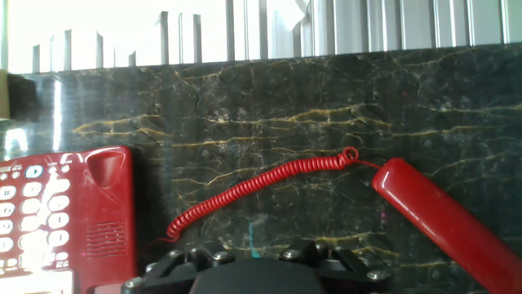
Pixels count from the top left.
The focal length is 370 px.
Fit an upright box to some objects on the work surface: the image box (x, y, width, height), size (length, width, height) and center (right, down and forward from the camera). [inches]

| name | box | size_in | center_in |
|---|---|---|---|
| red coiled cord | [167, 146, 213, 96] | [9.7, 1.5, 1.0] | [0.3, 1.9, 16.5] |

